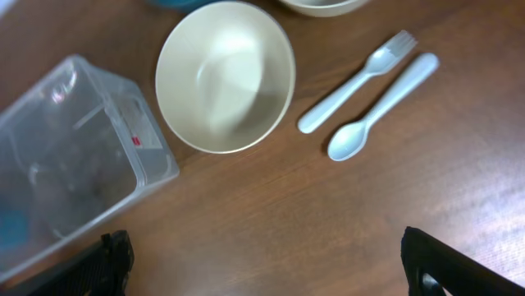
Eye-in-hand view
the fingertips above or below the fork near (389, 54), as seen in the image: below
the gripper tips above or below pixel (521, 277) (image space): above
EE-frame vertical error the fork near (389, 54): up 1.6 in
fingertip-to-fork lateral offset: right 5.9 in
